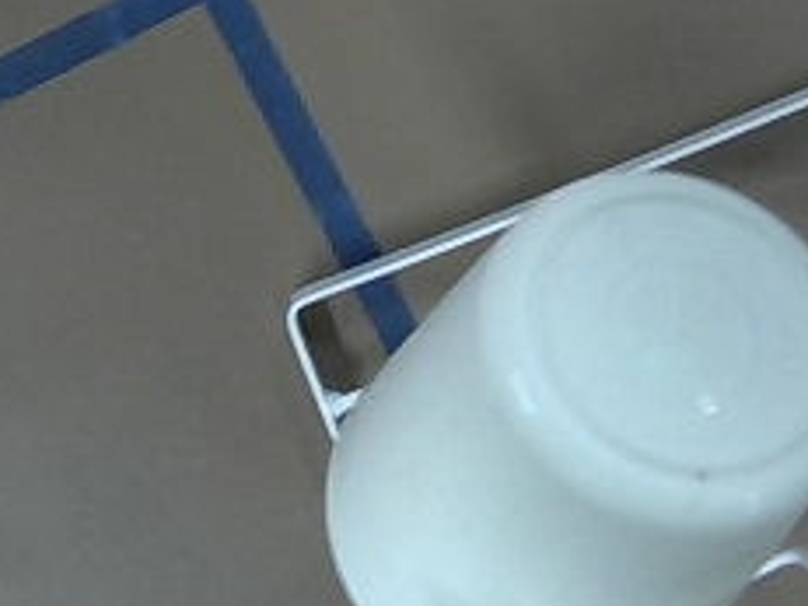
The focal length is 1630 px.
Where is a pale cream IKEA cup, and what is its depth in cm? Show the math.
Position in the image: (617, 411)
Edge pixels: (435, 310), (750, 576)
Apparent span = √((750 - 435)² + (576 - 310)²) = 412 px
Real span ≈ 6.0 cm
Distance from the camera = focal length · real span / apparent span = 1630 · 6.0 / 412 = 23.7 cm
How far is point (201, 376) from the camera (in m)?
0.39
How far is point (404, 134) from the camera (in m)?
0.38
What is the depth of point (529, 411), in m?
0.22
